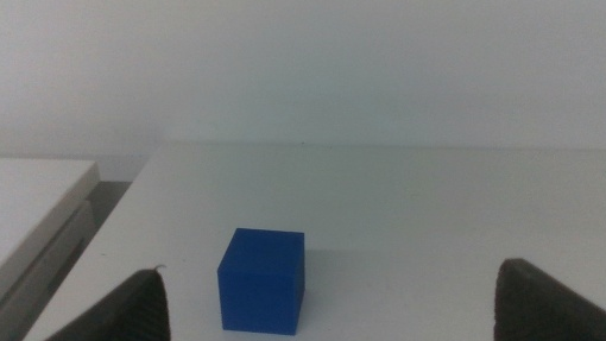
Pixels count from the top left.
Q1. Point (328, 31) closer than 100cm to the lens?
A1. Yep.

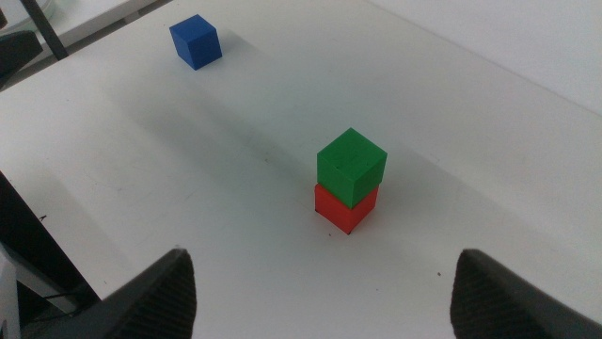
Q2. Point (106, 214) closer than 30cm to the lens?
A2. Nope.

